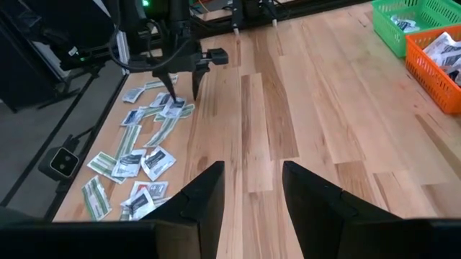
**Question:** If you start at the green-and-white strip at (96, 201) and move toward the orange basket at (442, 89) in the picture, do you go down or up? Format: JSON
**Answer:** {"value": "up"}

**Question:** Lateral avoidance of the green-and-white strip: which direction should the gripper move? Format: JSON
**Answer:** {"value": "right"}

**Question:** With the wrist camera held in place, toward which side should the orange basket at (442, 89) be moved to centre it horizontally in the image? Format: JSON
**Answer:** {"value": "left"}

